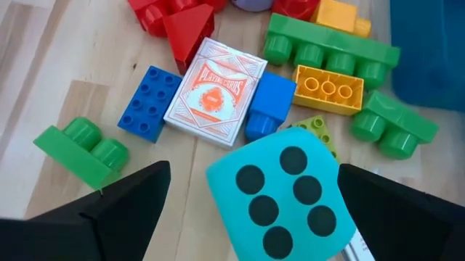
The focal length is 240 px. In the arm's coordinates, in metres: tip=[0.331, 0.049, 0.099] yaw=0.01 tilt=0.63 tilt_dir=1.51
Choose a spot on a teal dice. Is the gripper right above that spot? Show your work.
Teal dice: at (280, 193)
Spot straight below the gripper: (248, 177)
Gap right in the image ~ 0.019 m
Gap up in the image ~ -0.008 m
Image right, in the arm's axes = (cos(yaw), sin(yaw)) = (cos(0.01), sin(0.01)) = (1.000, 0.010)
Image up, in the arm's axes = (-sin(yaw), cos(yaw)) = (-0.010, 1.000)
Move = gap right * image right + gap up * image up = 0.019 * (1.000, 0.010) + (-0.008) * (-0.010, 1.000) = (0.019, -0.008) m
New position = tip + move = (0.331, 0.049) + (0.019, -0.008) = (0.350, 0.041) m
Length of the move = sqrt(0.019**2 + (-0.008)**2) = 0.021 m
Lined up (within 0.02 m)? 0.021 >= 0.02, so no
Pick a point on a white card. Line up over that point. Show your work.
White card: at (216, 89)
Spot straight below the gripper: (248, 177)
Gap right in the image ~ -0.022 m
Gap up in the image ~ 0.085 m
Image right, in the arm's axes = (cos(yaw), sin(yaw)) = (cos(0.01), sin(0.01)) = (1.000, 0.010)
Image up, in the arm's axes = (-sin(yaw), cos(yaw)) = (-0.010, 1.000)
Move = gap right * image right + gap up * image up = -0.022 * (1.000, 0.010) + 0.085 * (-0.010, 1.000) = (-0.023, 0.085) m
New position = tip + move = (0.331, 0.049) + (-0.023, 0.085) = (0.308, 0.134) m
Length of the move = sqrt((-0.023)**2 + 0.085**2) = 0.088 m
Lined up to begin with (within 0.02 m)? 0.088 >= 0.02, so no
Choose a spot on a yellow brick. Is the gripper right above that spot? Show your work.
Yellow brick: at (329, 88)
Spot straight below the gripper: (248, 177)
Gap right in the image ~ 0.084 m
Gap up in the image ~ 0.088 m
Image right, in the arm's axes = (cos(yaw), sin(yaw)) = (cos(0.01), sin(0.01)) = (1.000, 0.010)
Image up, in the arm's axes = (-sin(yaw), cos(yaw)) = (-0.010, 1.000)
Move = gap right * image right + gap up * image up = 0.084 * (1.000, 0.010) + 0.088 * (-0.010, 1.000) = (0.083, 0.089) m
New position = tip + move = (0.331, 0.049) + (0.083, 0.089) = (0.414, 0.138) m
Length of the move = sqrt(0.083**2 + 0.089**2) = 0.122 m
Lined up (within 0.02 m)? 0.122 >= 0.02, so no
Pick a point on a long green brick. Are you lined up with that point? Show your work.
Long green brick: at (330, 51)
Spot straight below the gripper: (248, 177)
Gap right in the image ~ 0.087 m
Gap up in the image ~ 0.124 m
Image right, in the arm's axes = (cos(yaw), sin(yaw)) = (cos(0.01), sin(0.01)) = (1.000, 0.010)
Image up, in the arm's axes = (-sin(yaw), cos(yaw)) = (-0.010, 1.000)
Move = gap right * image right + gap up * image up = 0.087 * (1.000, 0.010) + 0.124 * (-0.010, 1.000) = (0.086, 0.125) m
New position = tip + move = (0.331, 0.049) + (0.086, 0.125) = (0.417, 0.174) m
Length of the move = sqrt(0.086**2 + 0.125**2) = 0.152 m
Lined up (within 0.02 m)? 0.152 >= 0.02, so no
